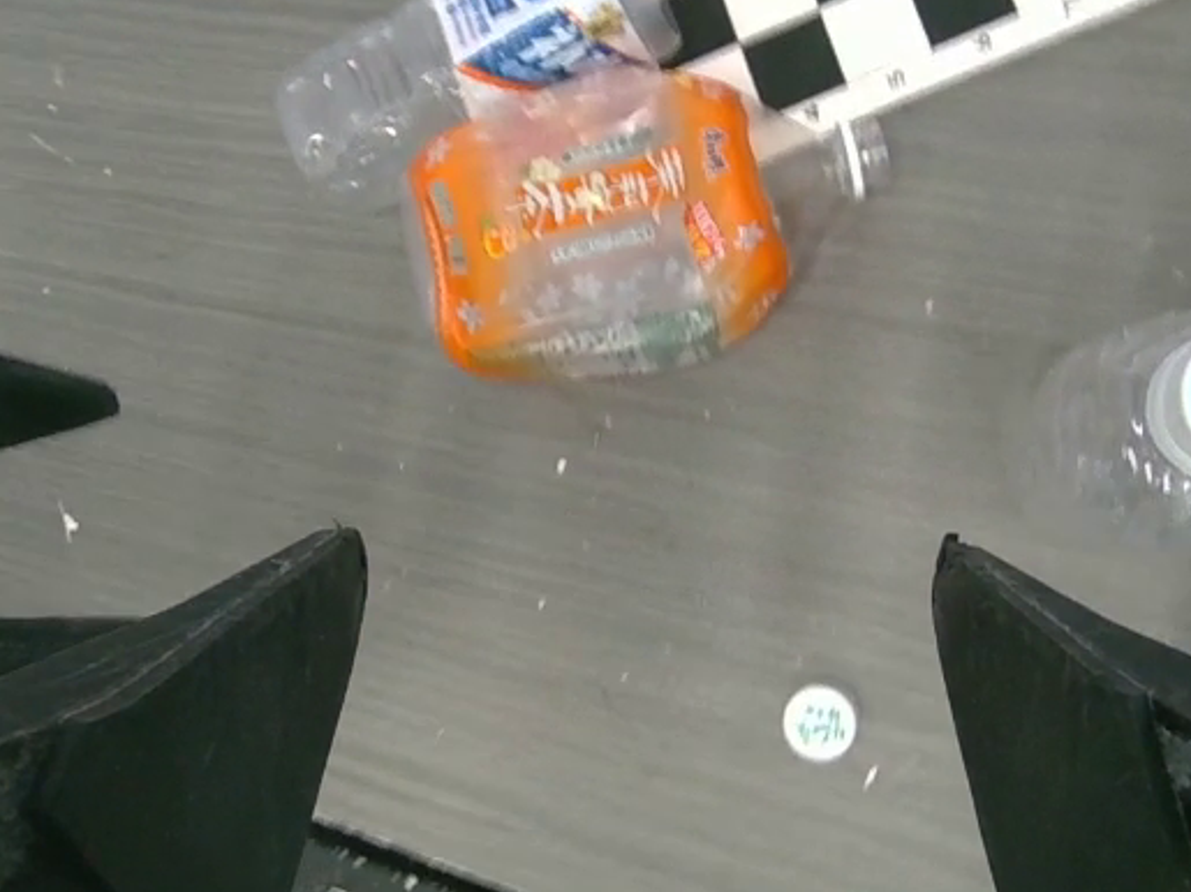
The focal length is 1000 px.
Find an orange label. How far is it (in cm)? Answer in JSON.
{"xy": [604, 246], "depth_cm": 39.6}
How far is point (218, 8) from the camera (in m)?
0.518
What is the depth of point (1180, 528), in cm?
38.3
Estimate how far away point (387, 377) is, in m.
0.477
